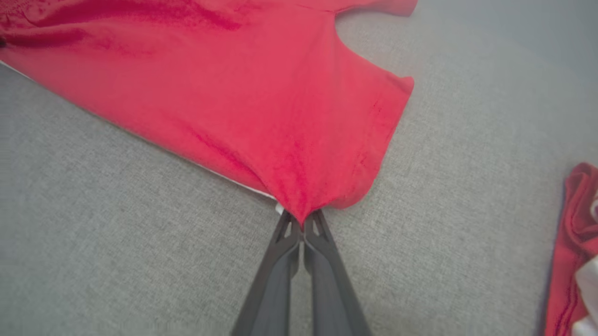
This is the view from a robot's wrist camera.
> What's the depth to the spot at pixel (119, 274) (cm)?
About 12.2 cm
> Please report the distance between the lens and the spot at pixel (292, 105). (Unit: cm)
About 15.1 cm
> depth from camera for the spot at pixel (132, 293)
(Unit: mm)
About 118 mm
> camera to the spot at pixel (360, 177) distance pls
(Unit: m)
About 0.136 m
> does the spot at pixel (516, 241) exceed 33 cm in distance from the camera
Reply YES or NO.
NO
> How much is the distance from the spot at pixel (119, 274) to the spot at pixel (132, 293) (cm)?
About 1.3 cm
